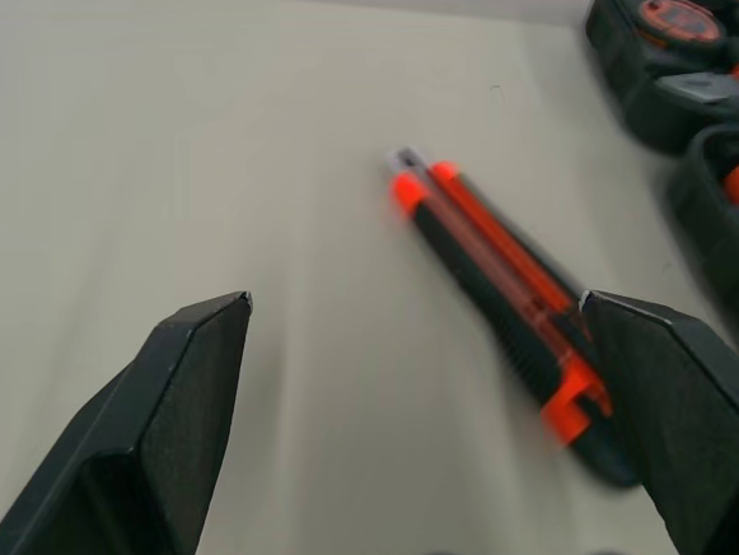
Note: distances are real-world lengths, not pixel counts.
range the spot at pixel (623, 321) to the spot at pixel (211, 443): 7 centimetres
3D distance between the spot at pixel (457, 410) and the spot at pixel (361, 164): 11 centimetres
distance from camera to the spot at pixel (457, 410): 15 centimetres
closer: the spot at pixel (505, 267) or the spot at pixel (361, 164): the spot at pixel (505, 267)
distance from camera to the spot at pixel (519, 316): 17 centimetres
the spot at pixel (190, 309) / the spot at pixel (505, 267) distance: 12 centimetres
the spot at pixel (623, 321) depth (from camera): 9 centimetres
